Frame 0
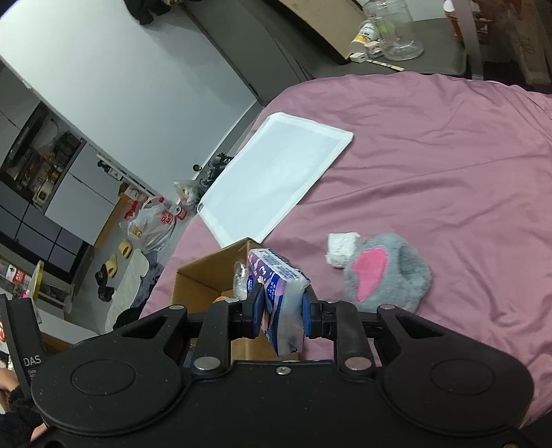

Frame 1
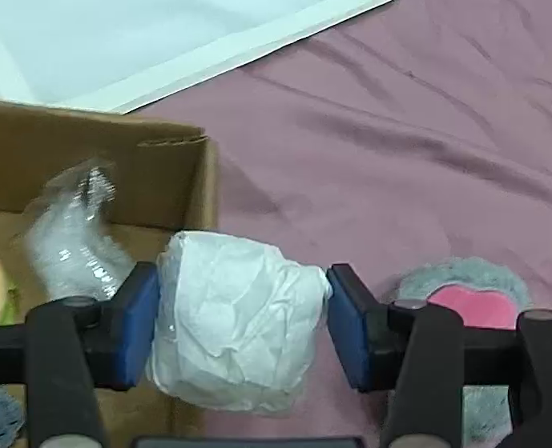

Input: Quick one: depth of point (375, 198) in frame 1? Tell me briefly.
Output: 33.7 centimetres or so.
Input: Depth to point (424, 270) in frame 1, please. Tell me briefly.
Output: That's 27.7 centimetres.
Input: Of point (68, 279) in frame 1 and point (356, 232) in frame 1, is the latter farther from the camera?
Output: Yes.
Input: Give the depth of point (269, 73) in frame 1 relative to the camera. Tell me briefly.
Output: It's 35.3 centimetres away.
